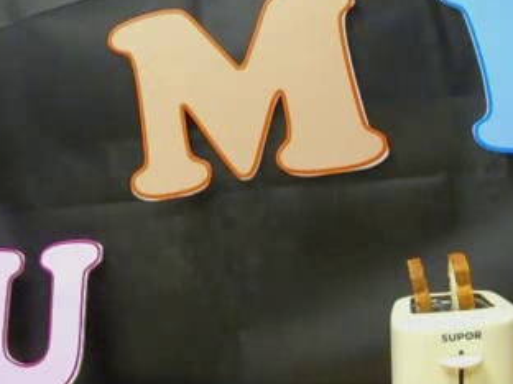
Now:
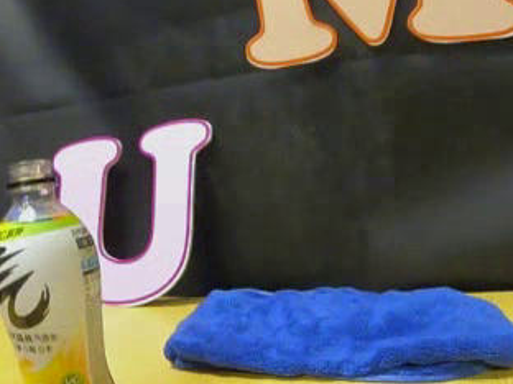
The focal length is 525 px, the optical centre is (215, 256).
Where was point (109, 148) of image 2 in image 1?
[13, 260]
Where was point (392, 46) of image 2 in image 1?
[261, 180]
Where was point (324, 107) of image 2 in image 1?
[200, 235]
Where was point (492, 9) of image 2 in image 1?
[355, 140]
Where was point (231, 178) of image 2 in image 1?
[118, 294]
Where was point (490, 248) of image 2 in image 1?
[350, 357]
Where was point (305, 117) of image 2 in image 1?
[183, 244]
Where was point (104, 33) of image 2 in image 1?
[10, 151]
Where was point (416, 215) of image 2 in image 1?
[280, 330]
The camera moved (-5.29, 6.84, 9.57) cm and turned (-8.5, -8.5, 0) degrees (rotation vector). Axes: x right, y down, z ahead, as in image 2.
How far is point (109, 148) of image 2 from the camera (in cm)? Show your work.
In image 1: (13, 260)
Lens distortion: too large to triangulate
Estimated depth ≈ 78.6 cm
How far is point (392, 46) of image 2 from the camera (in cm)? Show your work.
In image 1: (261, 180)
Lens distortion: too large to triangulate
Estimated depth ≈ 58.1 cm
